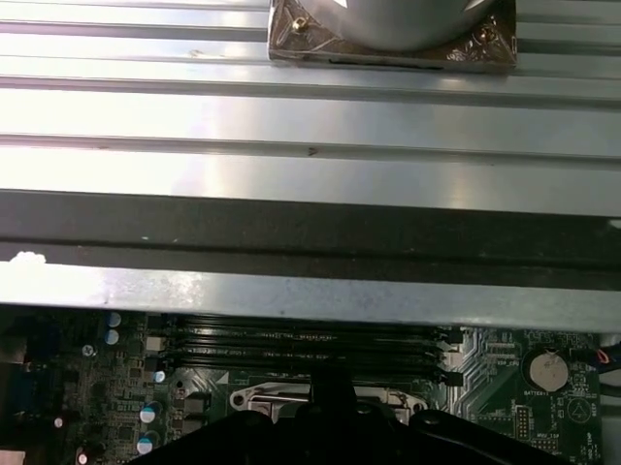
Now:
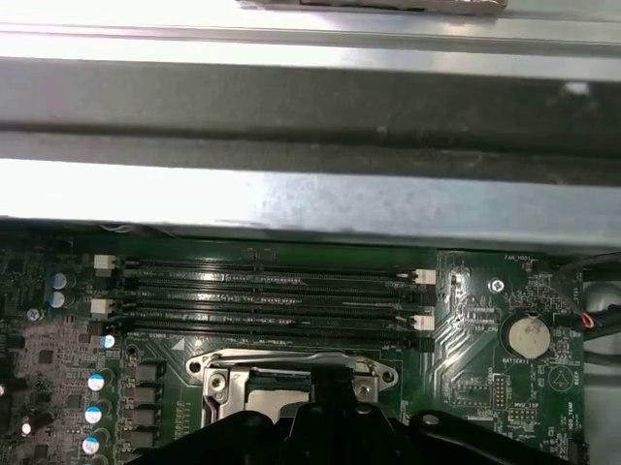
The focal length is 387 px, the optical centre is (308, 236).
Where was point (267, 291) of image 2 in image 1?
[305, 329]
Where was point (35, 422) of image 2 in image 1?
[88, 453]
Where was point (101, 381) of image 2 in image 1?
[152, 414]
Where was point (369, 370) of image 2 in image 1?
[401, 402]
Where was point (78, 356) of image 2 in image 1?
[128, 390]
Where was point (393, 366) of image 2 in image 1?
[423, 399]
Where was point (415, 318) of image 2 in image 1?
[445, 354]
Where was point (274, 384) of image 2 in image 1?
hidden
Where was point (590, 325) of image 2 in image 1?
[605, 360]
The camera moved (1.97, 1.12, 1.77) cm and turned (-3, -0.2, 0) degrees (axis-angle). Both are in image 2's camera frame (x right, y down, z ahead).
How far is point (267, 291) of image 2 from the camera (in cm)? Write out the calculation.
Match in image 1: (305, 329)
Lens distortion: small
With the camera's turn undone = (305, 329) rotated by (3, 0.2, 0) degrees = (306, 308)
Shift in x = 306 - 267 = 39 px
Pixels from centre = 306 - 308 = -2 px
Depth = (focal length * move right - pixels from centre * move ahead) / shift = (387 * 1.97 - (-2) * 1.77) / 39 = (762.39 - (-3.54)) / 39 = 765.93 / 39 = 19.6 cm
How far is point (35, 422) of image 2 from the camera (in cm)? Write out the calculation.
Match in image 1: (88, 453)
Lens distortion: small
With the camera's turn undone = (88, 453) rotated by (3, 0.2, 0) degrees = (96, 427)
Shift in x = 96 - 35 = 61 px
Pixels from centre = 96 - 308 = -212 px
Depth = (focal length * move right - pixels from centre * move ahead) / shift = (387 * 1.97 - (-212) * 1.77) / 61 = (762.39 - (-375.24)) / 61 = 1137.63 / 61 = 18.6 cm
